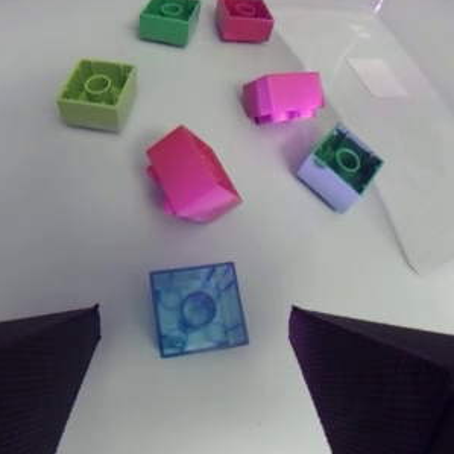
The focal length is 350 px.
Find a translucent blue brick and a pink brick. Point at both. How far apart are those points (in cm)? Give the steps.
Translucent blue brick: at (201, 325), depth ≈ 11.5 cm
Pink brick: at (187, 173), depth ≈ 12.9 cm
Difference across the image ≈ 5.4 cm
Depth difference = 12.9 − 11.5 = 1.4 cm
Distance = √(difference across the image² + depth difference²) = √(5.4² + 1.4²) = 5.6 cm
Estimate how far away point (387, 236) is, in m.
0.166
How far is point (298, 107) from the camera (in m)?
0.156
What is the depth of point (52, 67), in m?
0.183
